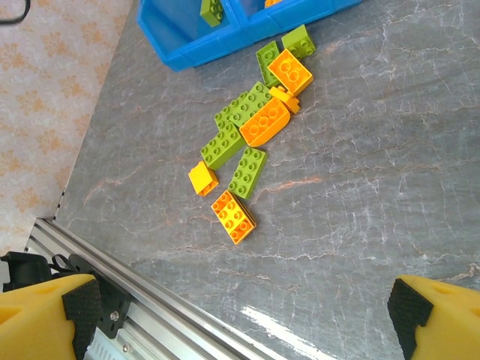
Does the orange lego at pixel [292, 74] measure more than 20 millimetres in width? yep
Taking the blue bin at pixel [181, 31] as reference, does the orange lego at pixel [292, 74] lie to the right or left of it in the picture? right
